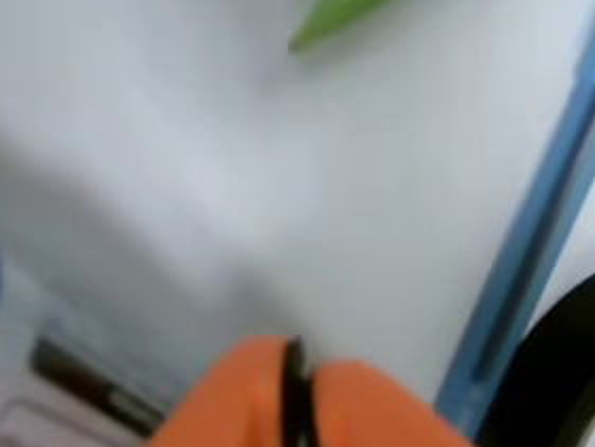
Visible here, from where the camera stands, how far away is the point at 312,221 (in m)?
0.09

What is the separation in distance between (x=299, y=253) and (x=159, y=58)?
0.03 m

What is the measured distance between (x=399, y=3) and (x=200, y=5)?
0.03 m

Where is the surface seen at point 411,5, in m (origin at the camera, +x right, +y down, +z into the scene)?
(0.014, -0.027, 0.086)

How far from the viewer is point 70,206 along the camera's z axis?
0.08m

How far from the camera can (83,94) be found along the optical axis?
0.07 meters

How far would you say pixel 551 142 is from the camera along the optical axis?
0.11 m

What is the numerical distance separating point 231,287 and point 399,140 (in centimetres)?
2.9

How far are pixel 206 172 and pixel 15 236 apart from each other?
0.02m

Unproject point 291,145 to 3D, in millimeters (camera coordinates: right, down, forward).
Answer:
(-1, -9, 86)

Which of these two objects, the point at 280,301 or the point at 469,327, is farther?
the point at 469,327

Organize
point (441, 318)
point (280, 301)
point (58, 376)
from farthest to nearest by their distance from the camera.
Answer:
point (441, 318) → point (280, 301) → point (58, 376)

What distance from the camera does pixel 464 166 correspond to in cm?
10.5

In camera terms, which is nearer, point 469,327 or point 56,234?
point 56,234

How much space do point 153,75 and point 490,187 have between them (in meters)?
0.06

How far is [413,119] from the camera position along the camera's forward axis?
0.312ft

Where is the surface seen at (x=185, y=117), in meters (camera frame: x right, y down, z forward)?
(-0.012, -0.011, 0.077)

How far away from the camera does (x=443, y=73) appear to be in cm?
9.4

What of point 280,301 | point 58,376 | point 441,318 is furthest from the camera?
point 441,318

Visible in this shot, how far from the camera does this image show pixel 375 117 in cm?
9.1

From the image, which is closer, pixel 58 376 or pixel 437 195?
pixel 58 376

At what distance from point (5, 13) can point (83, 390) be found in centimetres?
3.3

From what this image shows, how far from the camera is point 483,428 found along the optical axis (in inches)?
5.54
